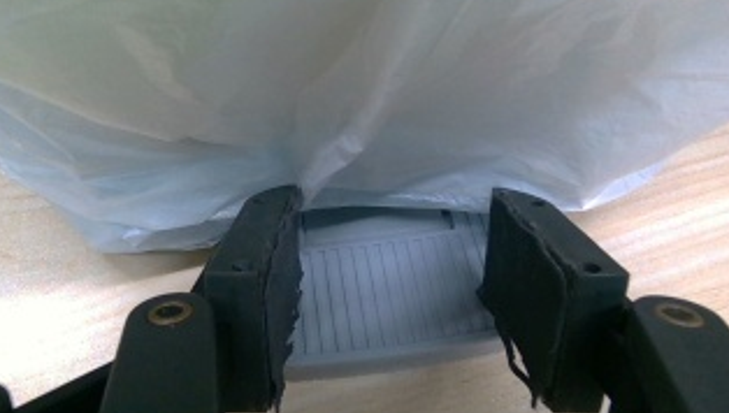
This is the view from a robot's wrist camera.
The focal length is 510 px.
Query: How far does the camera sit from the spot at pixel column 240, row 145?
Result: 95 millimetres
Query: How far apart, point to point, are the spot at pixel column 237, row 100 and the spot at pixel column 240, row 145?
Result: 12 millimetres
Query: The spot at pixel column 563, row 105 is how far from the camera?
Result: 96 millimetres
